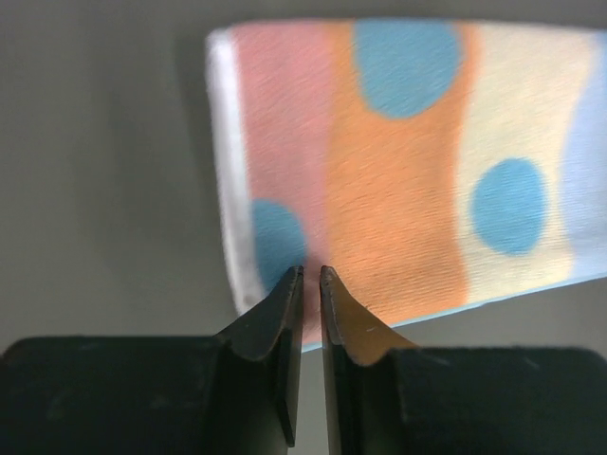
**Question:** Let me know the depth of the towel at (x=408, y=160). A rough figure will do.
**Answer:** about 6 inches

**Question:** what's the real distance the towel at (x=408, y=160) to the surface at (x=335, y=340)
A rough figure will do.
**Answer:** about 4 inches

**Question:** Give the depth of the surface at (x=335, y=340) relative to the camera. A rough figure will do.
**Answer:** about 3 inches

**Question:** how far away is the surface at (x=145, y=49) from the camera in this shot
A rough figure will do.
**Answer:** about 5 inches

**Question:** What's the depth of the surface at (x=9, y=201) in this frame? A rough figure will do.
**Answer:** about 5 inches

